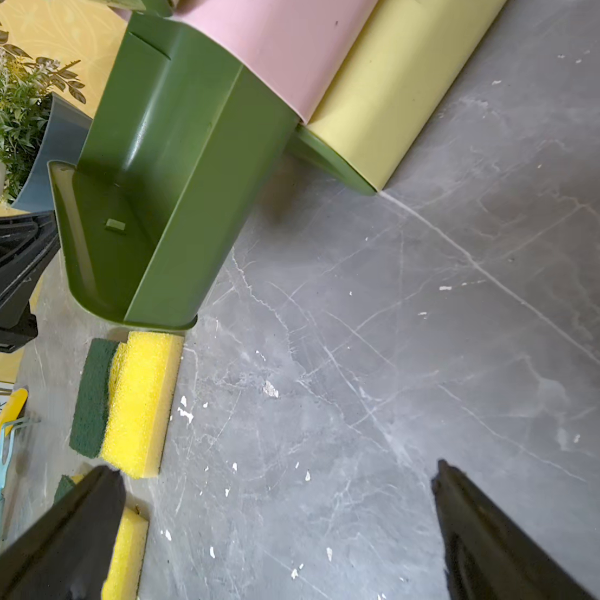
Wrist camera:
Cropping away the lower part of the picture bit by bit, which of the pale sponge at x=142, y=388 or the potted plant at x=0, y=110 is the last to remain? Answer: The potted plant
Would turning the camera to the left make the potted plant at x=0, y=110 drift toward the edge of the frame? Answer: No
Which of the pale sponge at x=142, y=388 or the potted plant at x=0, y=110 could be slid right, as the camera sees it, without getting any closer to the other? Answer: The pale sponge
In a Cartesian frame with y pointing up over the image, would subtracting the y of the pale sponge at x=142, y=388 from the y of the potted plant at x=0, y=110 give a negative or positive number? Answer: Positive
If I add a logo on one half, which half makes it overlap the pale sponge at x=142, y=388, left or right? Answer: Left
